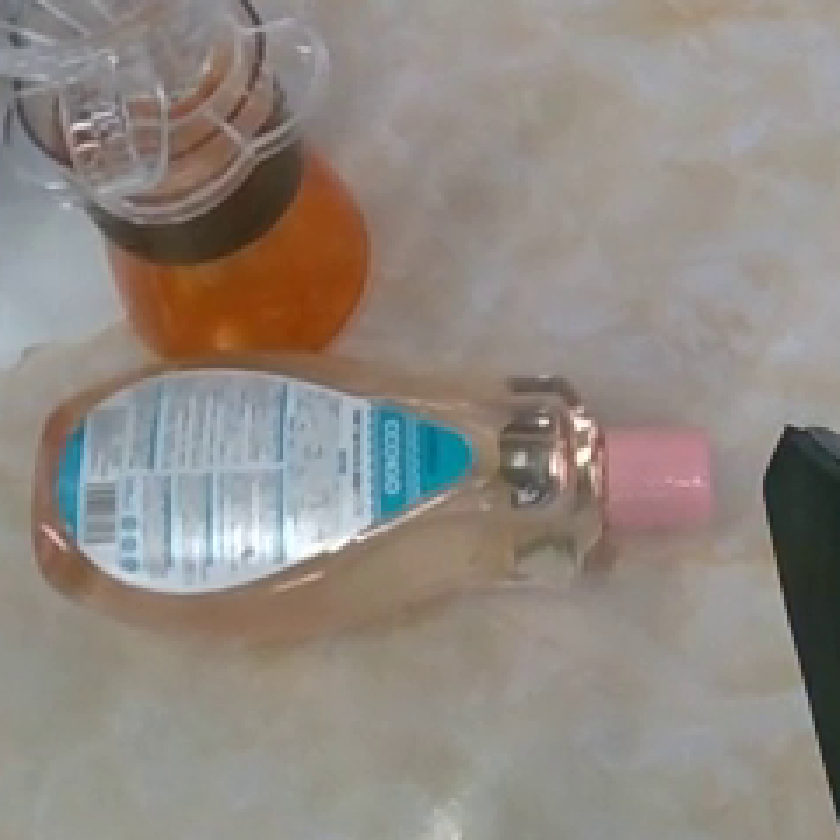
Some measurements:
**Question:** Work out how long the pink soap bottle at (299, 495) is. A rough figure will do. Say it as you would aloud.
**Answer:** Twenty centimetres.

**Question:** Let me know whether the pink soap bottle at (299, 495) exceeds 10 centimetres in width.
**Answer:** No.

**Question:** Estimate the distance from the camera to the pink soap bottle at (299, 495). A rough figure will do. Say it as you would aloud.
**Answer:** Forty centimetres.

